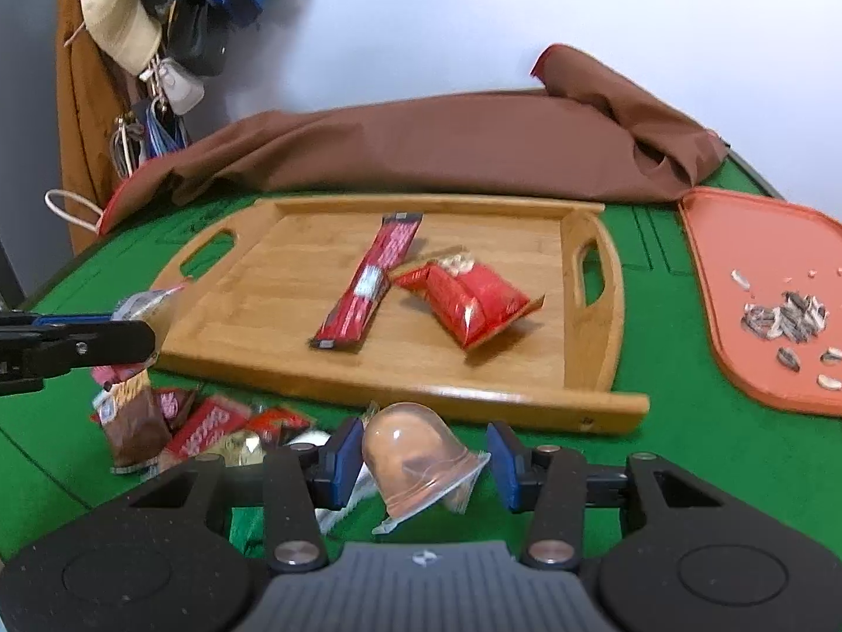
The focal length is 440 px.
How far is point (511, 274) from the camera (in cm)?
32.9
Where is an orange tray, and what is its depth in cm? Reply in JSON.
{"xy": [764, 238], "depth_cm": 36.2}
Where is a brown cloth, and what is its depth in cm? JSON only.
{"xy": [588, 137], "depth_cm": 48.5}
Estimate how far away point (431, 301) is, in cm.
27.9
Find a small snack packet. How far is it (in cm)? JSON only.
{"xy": [344, 327], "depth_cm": 27.7}
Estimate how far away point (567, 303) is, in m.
0.29
